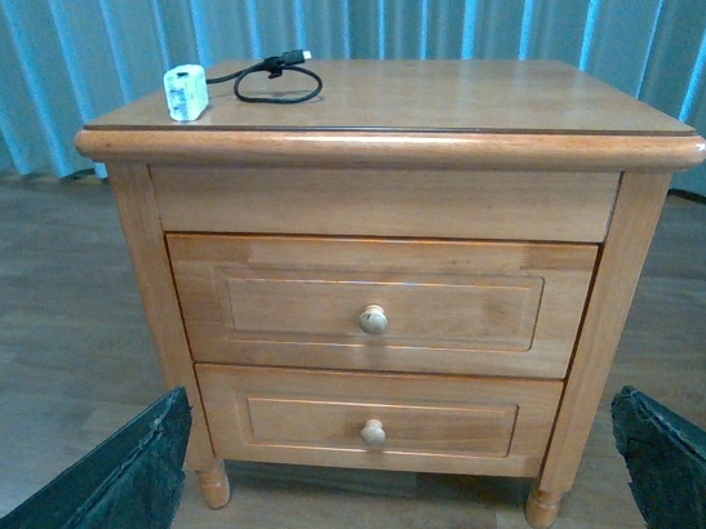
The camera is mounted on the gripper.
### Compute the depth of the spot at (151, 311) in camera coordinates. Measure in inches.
Maybe 19.4 in.

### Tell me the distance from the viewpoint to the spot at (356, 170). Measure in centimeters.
40.2 cm, roughly.

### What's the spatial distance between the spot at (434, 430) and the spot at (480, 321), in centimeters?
It's about 15.1 cm.

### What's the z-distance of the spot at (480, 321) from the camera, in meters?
Somewhere near 0.472 m.

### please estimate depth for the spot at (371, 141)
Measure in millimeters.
Around 382 mm.

